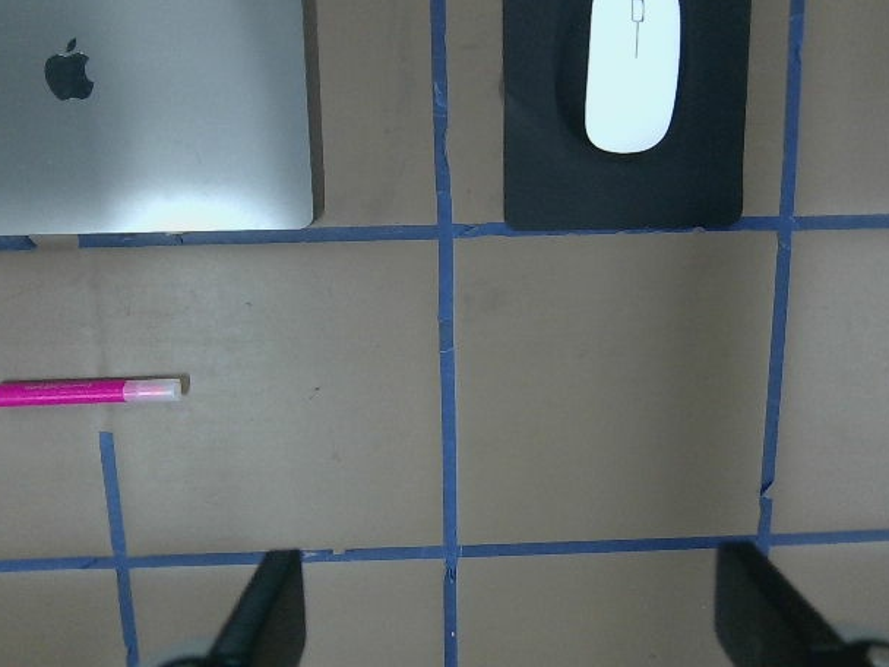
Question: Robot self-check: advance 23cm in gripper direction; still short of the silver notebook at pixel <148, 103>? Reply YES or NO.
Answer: YES.

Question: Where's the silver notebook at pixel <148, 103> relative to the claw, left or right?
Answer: Looks like left.

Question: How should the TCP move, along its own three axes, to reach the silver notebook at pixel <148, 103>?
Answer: It's 21.3cm to the left, 17.0cm up and 29.7cm forward in the gripper's frame.

